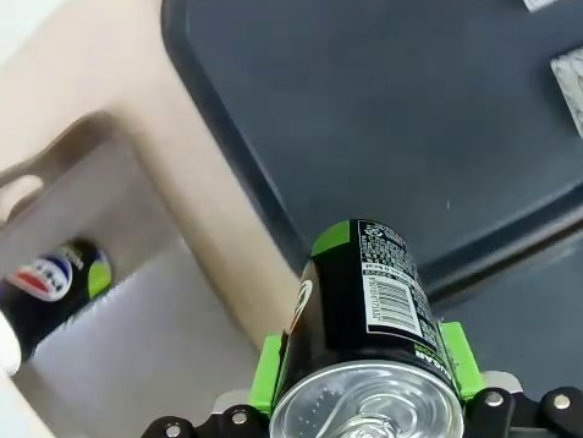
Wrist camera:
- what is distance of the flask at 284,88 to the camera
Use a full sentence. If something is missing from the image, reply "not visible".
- not visible
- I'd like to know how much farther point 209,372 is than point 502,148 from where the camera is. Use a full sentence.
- The range offset of point 209,372 beyond point 502,148 is 8.8 centimeters.
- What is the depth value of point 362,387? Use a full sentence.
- The distance between the lens and point 362,387 is 10.5 centimeters.
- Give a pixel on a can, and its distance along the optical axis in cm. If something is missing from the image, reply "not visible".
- 366,338, 11.3 centimeters
